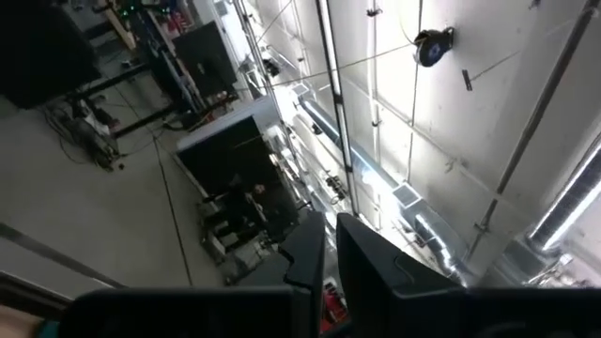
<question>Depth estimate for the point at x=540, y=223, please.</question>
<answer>2.212 meters.</answer>
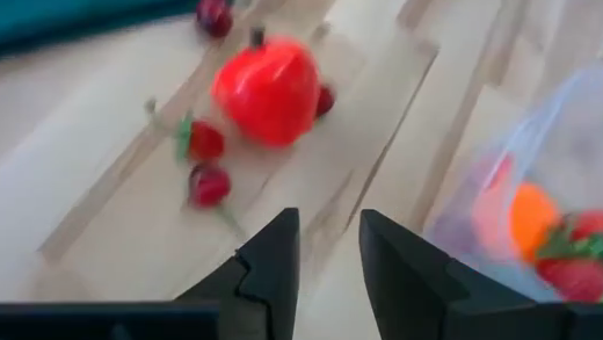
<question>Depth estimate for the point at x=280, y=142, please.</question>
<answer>0.207 meters.</answer>
